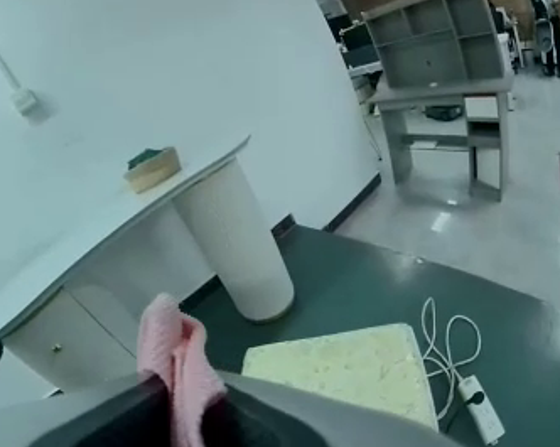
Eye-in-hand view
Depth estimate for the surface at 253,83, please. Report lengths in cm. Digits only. 140
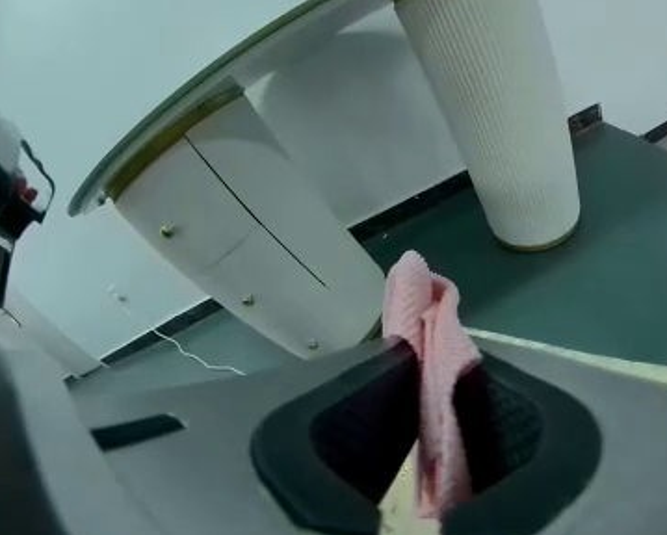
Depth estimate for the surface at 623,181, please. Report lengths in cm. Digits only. 53
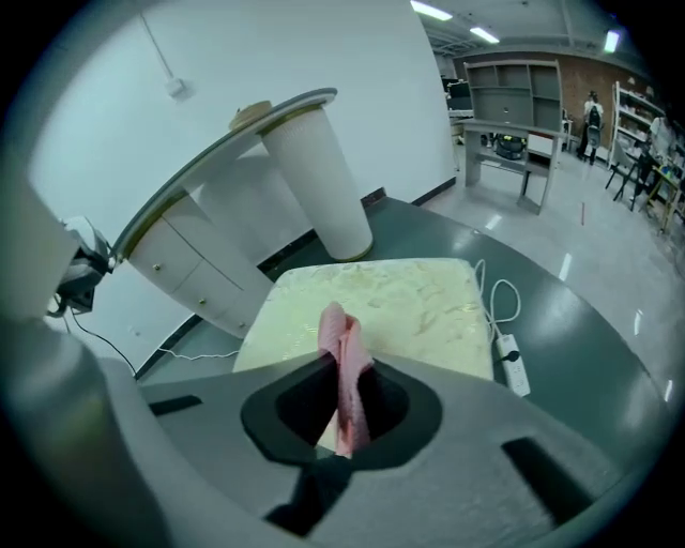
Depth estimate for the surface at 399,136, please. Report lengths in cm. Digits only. 105
